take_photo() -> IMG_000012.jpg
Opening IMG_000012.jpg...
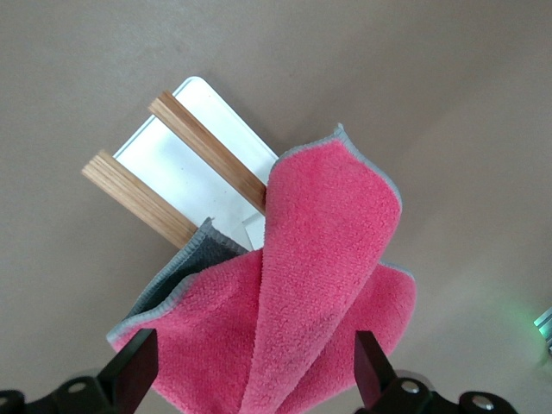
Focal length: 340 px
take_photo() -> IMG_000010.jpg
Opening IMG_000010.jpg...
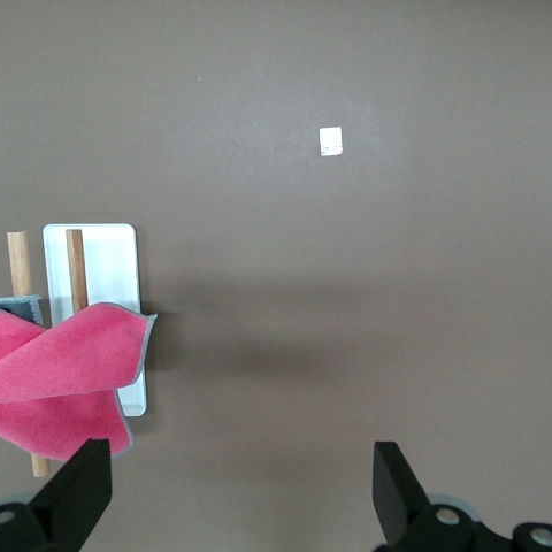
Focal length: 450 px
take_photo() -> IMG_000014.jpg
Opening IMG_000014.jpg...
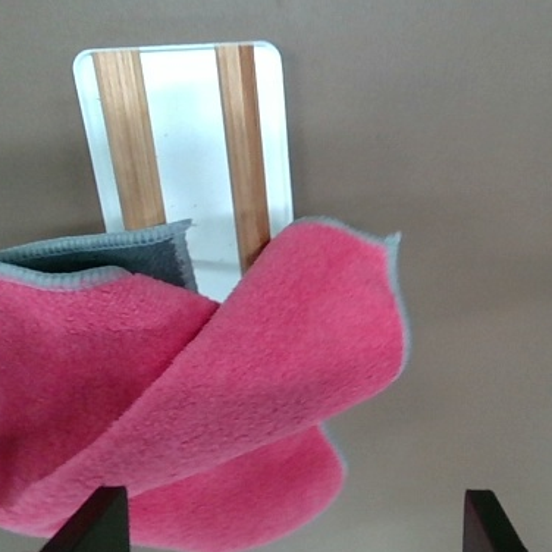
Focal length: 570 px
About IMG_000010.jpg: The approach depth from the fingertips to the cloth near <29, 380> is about 22.0 centimeters.
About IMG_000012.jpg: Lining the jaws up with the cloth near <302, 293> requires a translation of 2.2 centimeters right and 1.9 centimeters up.
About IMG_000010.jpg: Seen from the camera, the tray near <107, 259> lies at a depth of 52.5 centimeters.
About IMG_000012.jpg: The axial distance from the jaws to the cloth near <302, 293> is 0.8 centimeters.
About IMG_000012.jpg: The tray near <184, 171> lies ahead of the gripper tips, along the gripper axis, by 13.2 centimeters.
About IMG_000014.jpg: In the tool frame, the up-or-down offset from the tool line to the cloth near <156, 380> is 2.6 centimeters up.
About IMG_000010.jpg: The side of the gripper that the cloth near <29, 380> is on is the left.
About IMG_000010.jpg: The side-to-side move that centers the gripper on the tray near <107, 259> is 18.5 centimeters left.
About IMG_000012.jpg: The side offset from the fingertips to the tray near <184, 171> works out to 7.1 centimeters left.
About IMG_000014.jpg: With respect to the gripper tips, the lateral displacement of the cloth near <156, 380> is 5.2 centimeters left.
